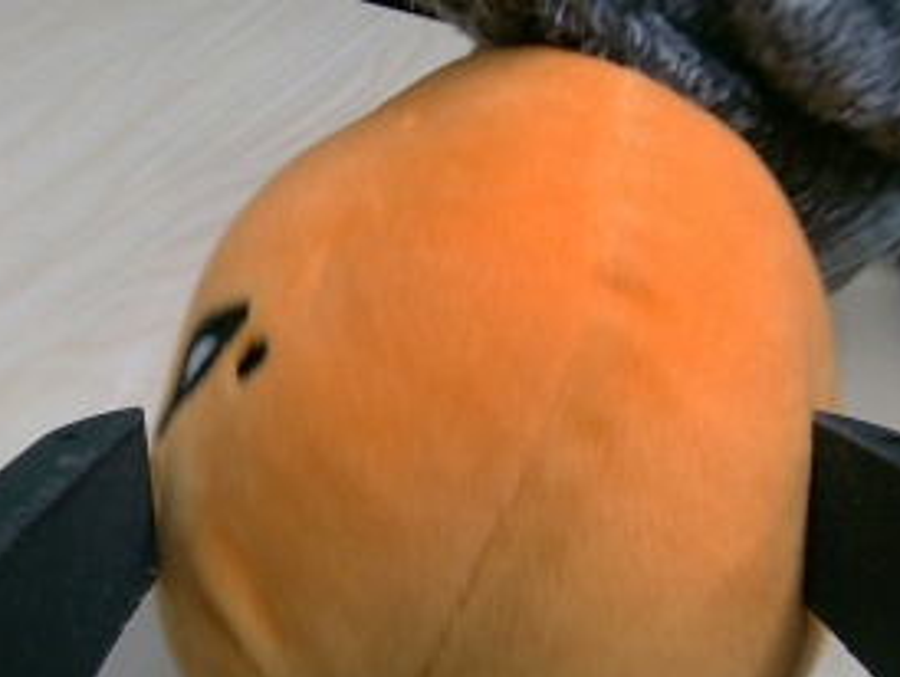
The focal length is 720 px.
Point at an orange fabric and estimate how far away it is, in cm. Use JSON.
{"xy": [484, 497], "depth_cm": 7.0}
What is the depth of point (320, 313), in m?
0.079
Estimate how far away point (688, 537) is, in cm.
7.3
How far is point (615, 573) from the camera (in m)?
0.071
